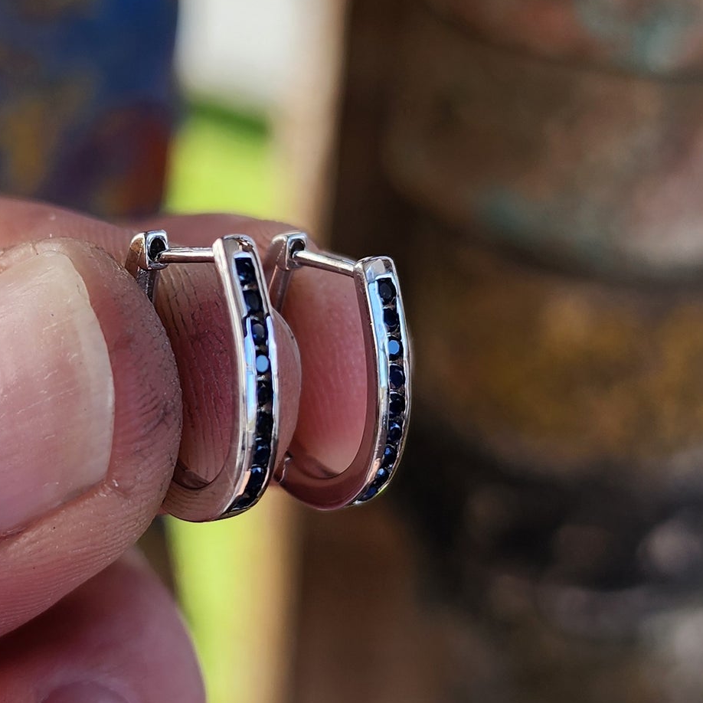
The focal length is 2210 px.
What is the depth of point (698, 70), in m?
0.162
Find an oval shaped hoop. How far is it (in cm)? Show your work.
Location: (249, 371)
Opposite edges: (210, 243), (243, 511)
Span in the image = sqrt((243 - 210)^2 + (511 - 243)^2) = 270 px
Actual span ≈ 1.4 cm
Depth = focal length * actual span / span in the image = 2210 * 1.4 / 270 = 11.5 cm
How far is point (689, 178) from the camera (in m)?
0.167
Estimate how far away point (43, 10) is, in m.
0.165
